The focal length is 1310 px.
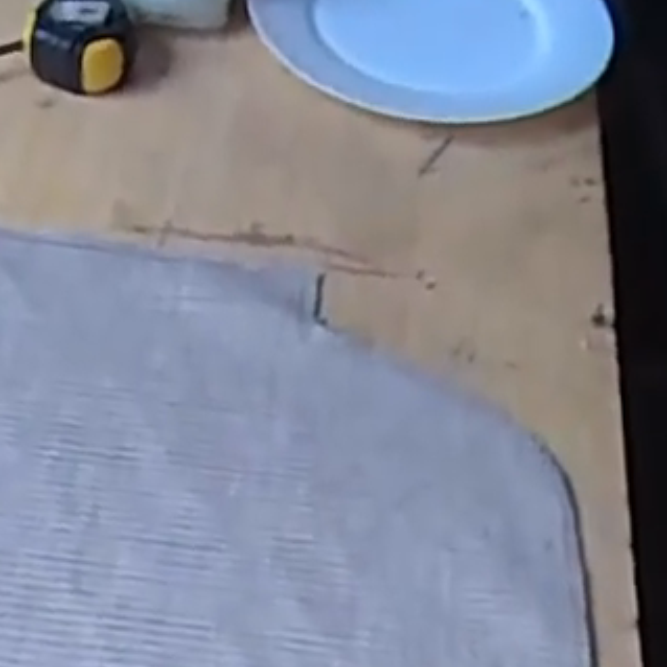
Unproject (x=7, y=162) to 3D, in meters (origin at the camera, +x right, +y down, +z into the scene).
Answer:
(-0.195, -0.102, 0.768)

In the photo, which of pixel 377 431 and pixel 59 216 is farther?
pixel 59 216

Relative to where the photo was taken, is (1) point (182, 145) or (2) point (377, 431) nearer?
(2) point (377, 431)

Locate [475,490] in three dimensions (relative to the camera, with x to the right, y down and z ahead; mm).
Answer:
(69, 76, 649)

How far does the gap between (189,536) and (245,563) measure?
3.0 centimetres

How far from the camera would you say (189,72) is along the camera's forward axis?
2.771 ft

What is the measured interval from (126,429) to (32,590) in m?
0.099

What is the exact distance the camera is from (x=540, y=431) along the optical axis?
2.259 ft

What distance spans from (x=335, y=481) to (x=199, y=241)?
17.7 cm

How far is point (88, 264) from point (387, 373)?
6.89 inches

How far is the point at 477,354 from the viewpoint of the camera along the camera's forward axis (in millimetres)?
722

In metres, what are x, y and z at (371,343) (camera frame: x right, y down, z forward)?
(0.020, 0.005, 0.712)

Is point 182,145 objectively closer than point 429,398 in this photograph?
No

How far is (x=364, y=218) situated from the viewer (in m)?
0.773

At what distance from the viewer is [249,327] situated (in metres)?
0.699

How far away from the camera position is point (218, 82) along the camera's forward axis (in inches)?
33.34

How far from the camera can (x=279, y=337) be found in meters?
0.696

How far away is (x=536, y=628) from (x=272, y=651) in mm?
121

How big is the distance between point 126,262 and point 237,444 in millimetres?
134

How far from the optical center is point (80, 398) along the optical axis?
65.5 centimetres

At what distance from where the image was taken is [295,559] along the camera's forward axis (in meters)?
0.610
